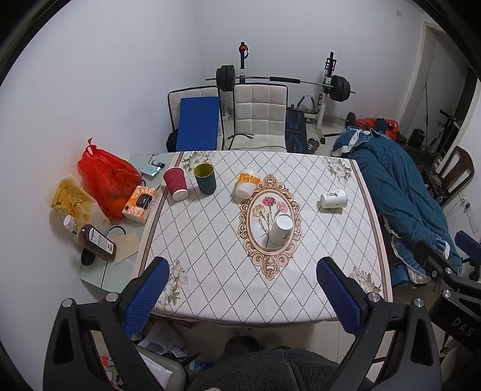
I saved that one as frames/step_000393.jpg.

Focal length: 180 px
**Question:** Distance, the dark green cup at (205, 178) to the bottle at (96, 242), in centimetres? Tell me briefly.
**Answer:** About 45 cm, straight-line.

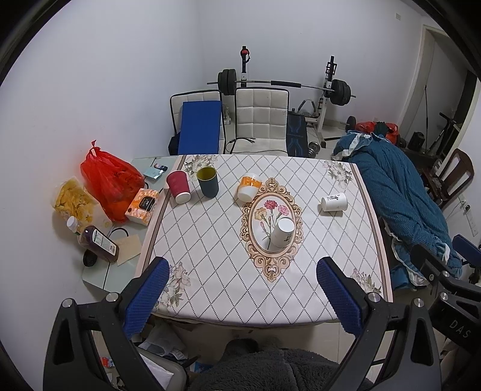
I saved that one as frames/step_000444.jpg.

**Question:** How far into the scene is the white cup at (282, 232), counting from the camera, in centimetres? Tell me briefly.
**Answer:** Close to 53 cm.

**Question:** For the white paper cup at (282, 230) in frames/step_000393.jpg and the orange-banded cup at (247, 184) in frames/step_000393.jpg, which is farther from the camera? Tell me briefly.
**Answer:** The farther one is the orange-banded cup.

